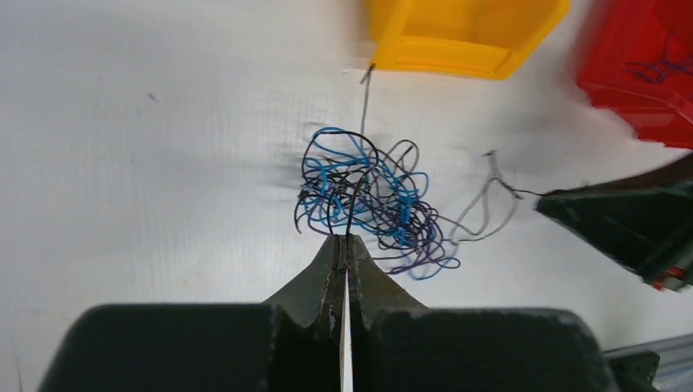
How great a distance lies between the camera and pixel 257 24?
0.238 metres

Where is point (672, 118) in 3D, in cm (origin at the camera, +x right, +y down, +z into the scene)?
(29.6, -7.5, 32.3)

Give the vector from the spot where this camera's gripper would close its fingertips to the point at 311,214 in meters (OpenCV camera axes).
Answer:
(-0.030, -0.007, 0.132)

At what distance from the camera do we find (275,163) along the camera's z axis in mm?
263

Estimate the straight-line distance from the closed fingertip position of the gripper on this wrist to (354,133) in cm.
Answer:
14.6

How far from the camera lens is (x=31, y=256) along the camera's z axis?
0.737 feet

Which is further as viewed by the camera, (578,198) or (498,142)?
(498,142)

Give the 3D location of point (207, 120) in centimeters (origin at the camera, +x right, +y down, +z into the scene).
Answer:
(-9.8, -5.4, 24.1)

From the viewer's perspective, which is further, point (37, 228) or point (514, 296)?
point (514, 296)

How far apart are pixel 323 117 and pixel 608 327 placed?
464mm

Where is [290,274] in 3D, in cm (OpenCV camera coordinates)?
(-4.9, 6.1, 28.8)

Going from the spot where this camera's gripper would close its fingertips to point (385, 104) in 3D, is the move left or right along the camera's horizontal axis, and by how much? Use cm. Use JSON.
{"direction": "right", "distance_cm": 2.8}

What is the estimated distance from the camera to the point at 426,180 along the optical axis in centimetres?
31.0

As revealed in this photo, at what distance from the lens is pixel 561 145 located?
355 millimetres

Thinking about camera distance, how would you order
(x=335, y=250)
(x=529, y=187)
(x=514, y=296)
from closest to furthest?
1. (x=335, y=250)
2. (x=529, y=187)
3. (x=514, y=296)

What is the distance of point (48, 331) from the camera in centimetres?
23.8

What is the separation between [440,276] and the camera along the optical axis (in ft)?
1.116

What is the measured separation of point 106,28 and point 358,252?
21.3cm

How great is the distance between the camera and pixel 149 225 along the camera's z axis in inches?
9.60

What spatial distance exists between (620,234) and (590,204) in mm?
29

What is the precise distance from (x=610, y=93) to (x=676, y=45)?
126 mm

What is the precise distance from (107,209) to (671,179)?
0.374 m

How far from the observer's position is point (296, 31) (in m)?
0.247

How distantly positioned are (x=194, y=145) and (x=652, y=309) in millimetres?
604

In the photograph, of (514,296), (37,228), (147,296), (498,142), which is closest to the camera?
(37,228)

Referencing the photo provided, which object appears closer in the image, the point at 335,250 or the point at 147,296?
the point at 335,250

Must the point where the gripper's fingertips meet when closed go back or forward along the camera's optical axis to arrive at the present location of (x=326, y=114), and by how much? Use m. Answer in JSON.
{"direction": "forward", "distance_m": 0.119}
